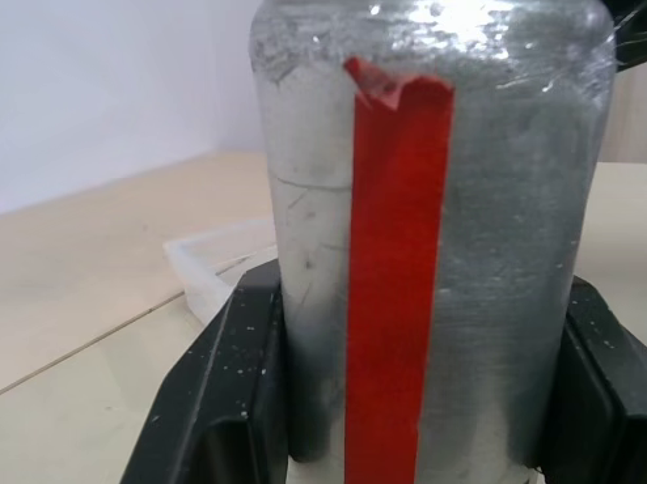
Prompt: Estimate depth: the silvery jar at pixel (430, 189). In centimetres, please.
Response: 5.6 centimetres from the camera.

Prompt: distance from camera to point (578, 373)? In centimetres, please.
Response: 6.4 centimetres or so.

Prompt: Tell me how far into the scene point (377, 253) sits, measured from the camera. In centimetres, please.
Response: Maybe 5.8 centimetres.

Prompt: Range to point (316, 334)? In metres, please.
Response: That's 0.066 metres.

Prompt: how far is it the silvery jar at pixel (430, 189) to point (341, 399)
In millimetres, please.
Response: Estimated: 31 millimetres.

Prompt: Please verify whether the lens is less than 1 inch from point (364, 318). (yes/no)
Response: No

